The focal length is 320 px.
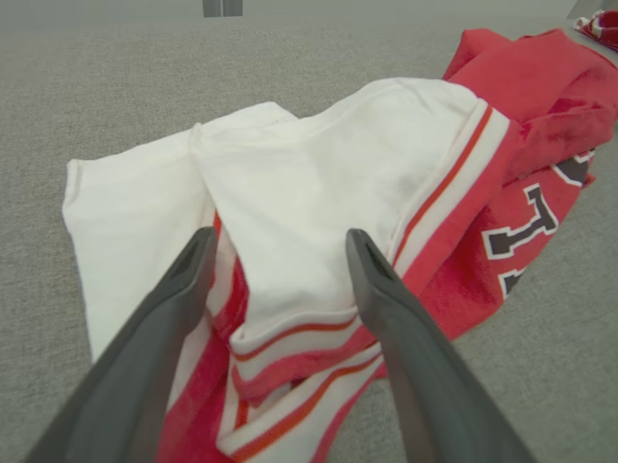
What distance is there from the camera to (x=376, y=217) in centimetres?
12.0

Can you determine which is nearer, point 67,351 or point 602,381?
point 67,351

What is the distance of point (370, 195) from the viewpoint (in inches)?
4.81

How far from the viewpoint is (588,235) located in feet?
0.63

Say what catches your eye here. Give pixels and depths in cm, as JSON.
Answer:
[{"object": "garment", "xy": [309, 166], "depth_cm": 13.4}]

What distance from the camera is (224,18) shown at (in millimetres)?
285

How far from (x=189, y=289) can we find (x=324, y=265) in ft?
0.15

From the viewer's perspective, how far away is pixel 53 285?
119 mm

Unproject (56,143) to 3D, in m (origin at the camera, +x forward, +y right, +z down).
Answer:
(0.160, -0.144, -0.051)

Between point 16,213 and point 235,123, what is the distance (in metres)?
0.12

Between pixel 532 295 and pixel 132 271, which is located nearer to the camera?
pixel 132 271

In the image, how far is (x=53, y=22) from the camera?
459 mm

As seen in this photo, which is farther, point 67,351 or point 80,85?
point 80,85

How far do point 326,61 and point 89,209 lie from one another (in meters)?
0.21

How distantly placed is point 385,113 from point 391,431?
0.13 m

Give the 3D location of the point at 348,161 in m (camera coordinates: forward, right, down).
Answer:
(0.132, 0.016, -0.029)

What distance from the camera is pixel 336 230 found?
11.5cm

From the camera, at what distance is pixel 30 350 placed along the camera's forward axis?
106 mm
